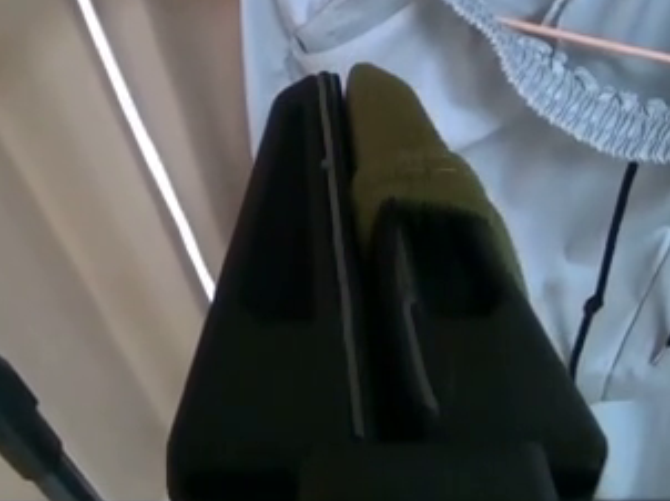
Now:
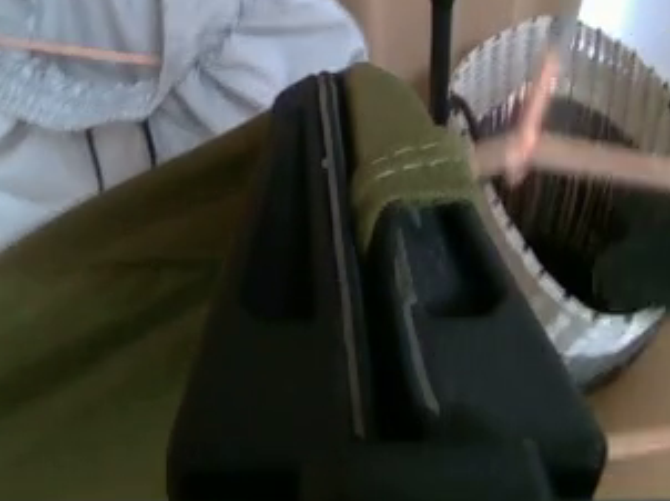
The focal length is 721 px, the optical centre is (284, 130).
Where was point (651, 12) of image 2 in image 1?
out of view
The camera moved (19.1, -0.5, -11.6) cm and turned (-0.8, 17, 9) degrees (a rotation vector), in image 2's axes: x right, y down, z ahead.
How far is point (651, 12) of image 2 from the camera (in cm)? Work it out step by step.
Match in image 1: out of view, so can't triangulate
Depth ≈ 139.8 cm
